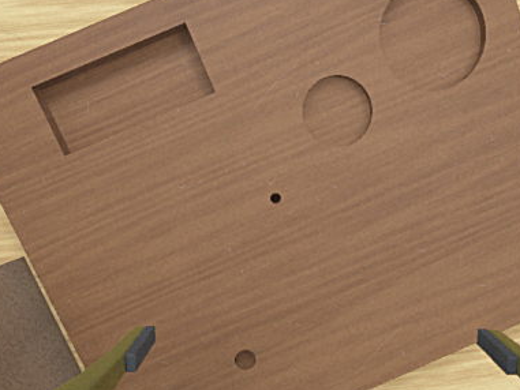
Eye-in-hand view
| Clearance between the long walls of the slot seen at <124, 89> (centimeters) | 3 centimeters |
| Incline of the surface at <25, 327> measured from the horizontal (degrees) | 90° |
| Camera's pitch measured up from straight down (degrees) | 3° |
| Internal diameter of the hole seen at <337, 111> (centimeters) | 3 centimeters |
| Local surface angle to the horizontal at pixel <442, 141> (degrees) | 0° |
